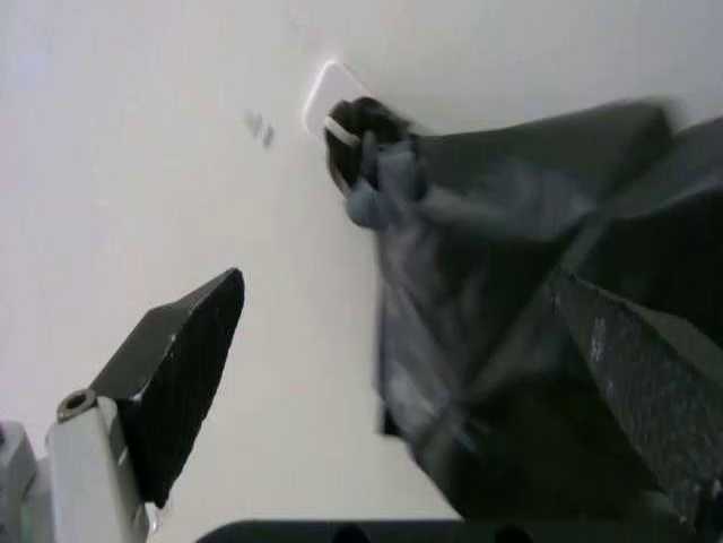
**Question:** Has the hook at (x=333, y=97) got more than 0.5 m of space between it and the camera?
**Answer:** no

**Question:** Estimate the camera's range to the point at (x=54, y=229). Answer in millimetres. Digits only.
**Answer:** 409

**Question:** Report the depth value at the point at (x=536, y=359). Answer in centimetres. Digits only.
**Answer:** 22.4

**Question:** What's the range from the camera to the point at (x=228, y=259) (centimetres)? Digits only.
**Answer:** 36.8

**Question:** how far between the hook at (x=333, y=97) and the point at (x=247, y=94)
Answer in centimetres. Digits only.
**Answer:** 7.8

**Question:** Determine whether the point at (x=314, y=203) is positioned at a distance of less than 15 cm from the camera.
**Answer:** no

